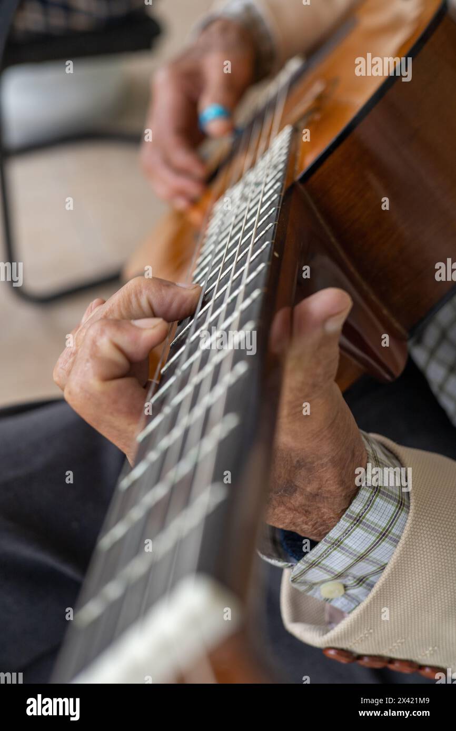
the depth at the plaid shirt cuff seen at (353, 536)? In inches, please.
about 21.3 in

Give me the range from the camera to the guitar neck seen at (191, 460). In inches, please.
about 15.8 in

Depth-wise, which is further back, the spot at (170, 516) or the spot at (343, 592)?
the spot at (343, 592)

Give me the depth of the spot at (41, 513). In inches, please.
about 25.7 in

